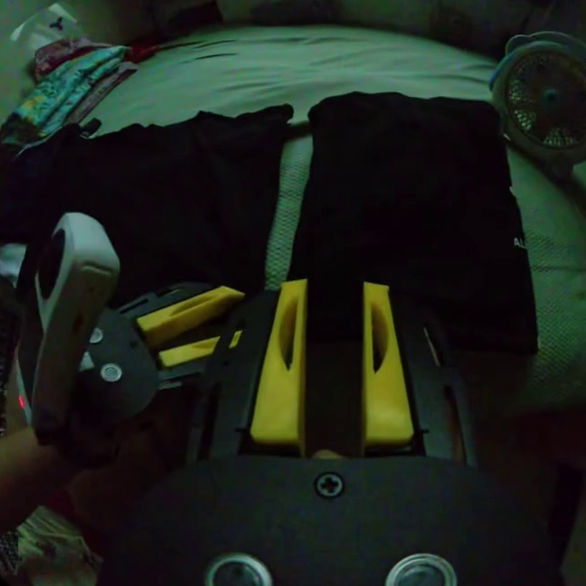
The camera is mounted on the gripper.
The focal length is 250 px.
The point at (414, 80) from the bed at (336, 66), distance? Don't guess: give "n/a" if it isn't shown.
approximately 0.228 m

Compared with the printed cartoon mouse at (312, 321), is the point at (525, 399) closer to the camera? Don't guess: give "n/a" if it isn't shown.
n/a

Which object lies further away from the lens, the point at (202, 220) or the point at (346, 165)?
the point at (202, 220)

